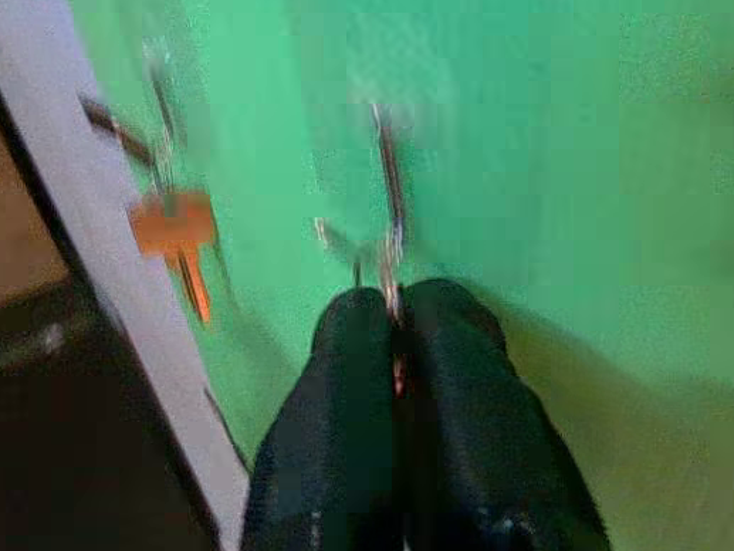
sensor-to-spot at [416, 159] distance	3.8 inches.
the spot at [298, 198]-the spot at [554, 378] closer to camera	The spot at [554, 378].
lens-to-spot at [90, 29] distance	8.3 inches.
